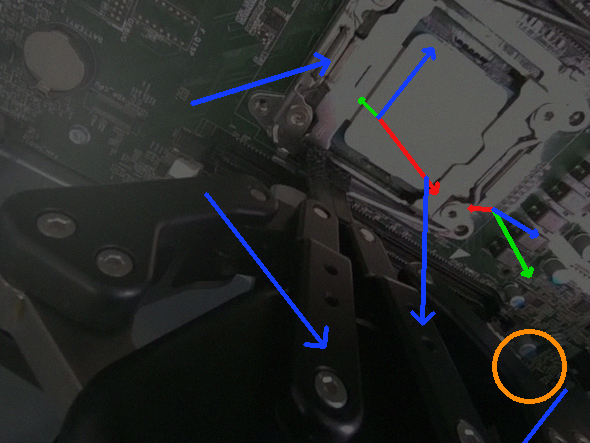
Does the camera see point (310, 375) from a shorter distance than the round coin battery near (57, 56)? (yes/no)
yes
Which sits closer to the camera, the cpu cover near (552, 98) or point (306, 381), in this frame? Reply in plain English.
Closer: point (306, 381)
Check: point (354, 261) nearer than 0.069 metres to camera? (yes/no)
no
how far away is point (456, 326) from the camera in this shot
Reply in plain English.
About 0.10 metres from the camera.
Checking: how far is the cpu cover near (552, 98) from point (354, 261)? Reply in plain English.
My estimate is 0.09 metres.
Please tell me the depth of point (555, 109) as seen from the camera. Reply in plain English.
Somewhere near 0.14 metres.
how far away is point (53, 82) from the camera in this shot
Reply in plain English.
Close to 0.14 metres.
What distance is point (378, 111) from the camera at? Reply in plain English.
Roughly 0.14 metres.
